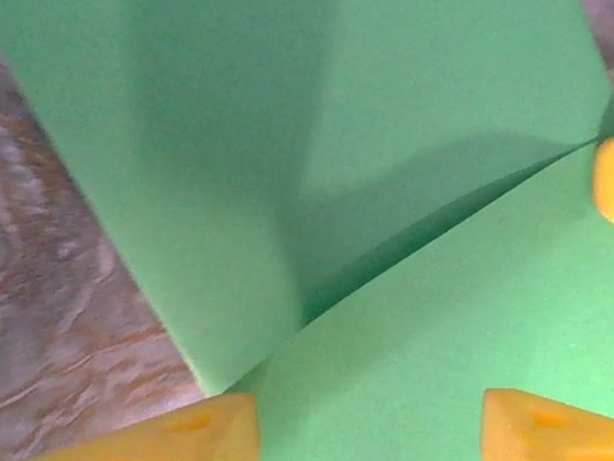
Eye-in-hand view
At what distance from the camera does the spot at pixel x=561, y=9 appear? [m]
Answer: 0.114m
Estimate the distance between the camera and the spot at pixel x=478, y=120. [m]
Answer: 0.114m
Check: the spot at pixel x=100, y=422 nearer than 0.084m to camera?
Answer: no
Identify whichever of the spot at pixel x=21, y=47 and the spot at pixel x=513, y=166 lies farther from the camera.
Answer: the spot at pixel x=513, y=166
Can you tell how far the spot at pixel x=203, y=206 is from the camera? [m]
Answer: 0.102m
What's the spatial distance between the spot at pixel x=100, y=422 and the spot at pixel x=513, y=166? [m]
Answer: 0.089m
Let me know the depth of the spot at pixel x=541, y=191. [m]
Answer: 0.118m
I need the actual distance from the spot at pixel x=541, y=191 to the spot at pixel x=561, y=9, not the on-screen one. [m]
Answer: 0.037m
